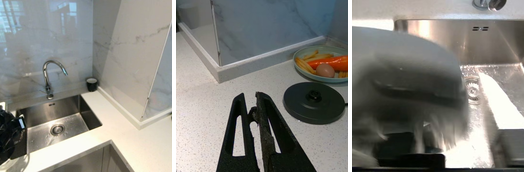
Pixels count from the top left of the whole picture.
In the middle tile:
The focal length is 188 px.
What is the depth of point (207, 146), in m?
0.377
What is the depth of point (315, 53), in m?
0.603
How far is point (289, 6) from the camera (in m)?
0.511
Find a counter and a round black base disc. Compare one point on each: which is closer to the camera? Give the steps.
Counter: at (197, 85), depth ≈ 53.7 cm
Round black base disc: at (313, 103), depth ≈ 42.0 cm
Compare the depths: 42.0 < 53.7
Closer: round black base disc
